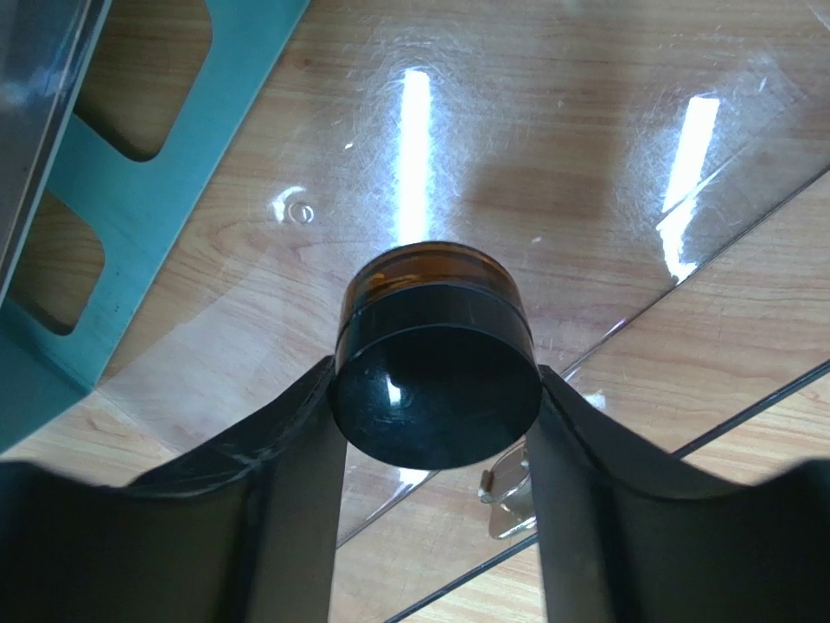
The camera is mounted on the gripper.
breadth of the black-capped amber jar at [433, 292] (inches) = 1.7
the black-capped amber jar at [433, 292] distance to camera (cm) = 12.0
